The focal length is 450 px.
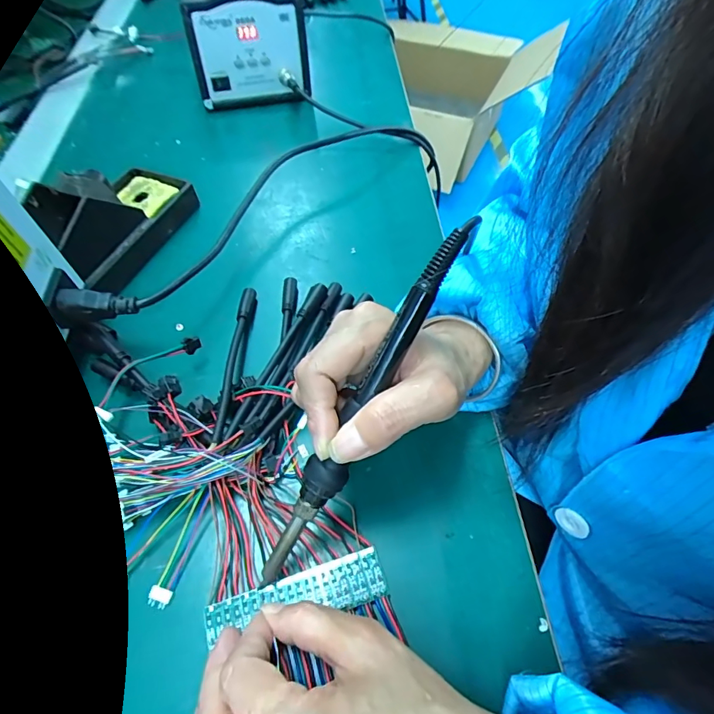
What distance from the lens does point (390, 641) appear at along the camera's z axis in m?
0.20

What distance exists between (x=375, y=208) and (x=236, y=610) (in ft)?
1.21

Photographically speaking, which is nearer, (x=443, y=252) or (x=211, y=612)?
(x=443, y=252)

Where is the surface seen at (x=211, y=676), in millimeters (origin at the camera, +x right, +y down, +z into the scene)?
(-65, 143, 200)

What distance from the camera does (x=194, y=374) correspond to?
1.079 feet

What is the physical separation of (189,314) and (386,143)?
0.29m

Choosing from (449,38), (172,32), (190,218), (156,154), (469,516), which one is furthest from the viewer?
(449,38)

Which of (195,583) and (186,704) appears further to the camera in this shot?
(195,583)

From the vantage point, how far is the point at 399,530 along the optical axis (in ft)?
0.87

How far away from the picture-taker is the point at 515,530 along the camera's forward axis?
26.4 cm

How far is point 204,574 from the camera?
0.25m

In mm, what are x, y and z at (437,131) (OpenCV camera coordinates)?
(267, -753, 1494)

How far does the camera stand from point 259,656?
0.19m

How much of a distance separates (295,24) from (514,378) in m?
0.49

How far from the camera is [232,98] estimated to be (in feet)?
1.78

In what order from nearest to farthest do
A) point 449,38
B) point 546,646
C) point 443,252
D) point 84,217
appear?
point 443,252 → point 546,646 → point 84,217 → point 449,38

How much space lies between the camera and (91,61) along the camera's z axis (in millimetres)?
597

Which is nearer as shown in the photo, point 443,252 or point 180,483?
point 443,252

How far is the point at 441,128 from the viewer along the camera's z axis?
150.2cm

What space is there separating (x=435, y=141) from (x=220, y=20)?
1.14 meters

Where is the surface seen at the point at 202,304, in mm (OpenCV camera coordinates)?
(-127, -43, 368)

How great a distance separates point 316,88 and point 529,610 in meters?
0.69

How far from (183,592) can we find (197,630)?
0.02 metres
